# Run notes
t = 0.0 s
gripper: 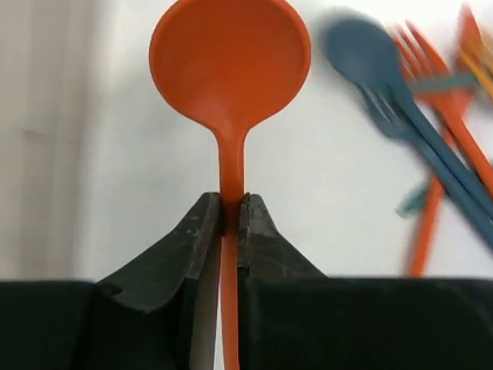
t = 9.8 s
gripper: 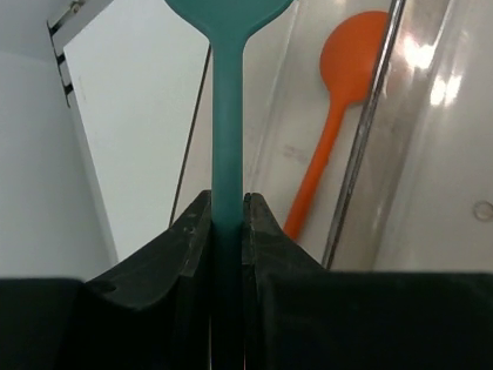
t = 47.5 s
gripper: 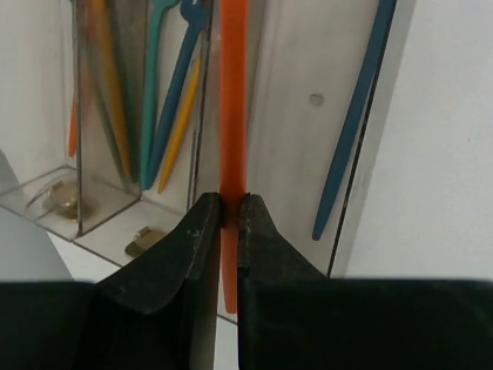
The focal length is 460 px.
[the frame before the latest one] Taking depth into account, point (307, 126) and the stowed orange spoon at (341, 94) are 3.0cm apart.
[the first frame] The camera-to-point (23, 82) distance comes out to 28.3cm.
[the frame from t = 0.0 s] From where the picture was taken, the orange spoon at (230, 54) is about 12.6cm away.
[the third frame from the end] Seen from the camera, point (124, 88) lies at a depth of 27.5cm.
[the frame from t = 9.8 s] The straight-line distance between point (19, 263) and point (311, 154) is 27.9cm.
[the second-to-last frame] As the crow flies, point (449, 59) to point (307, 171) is 8.4cm.
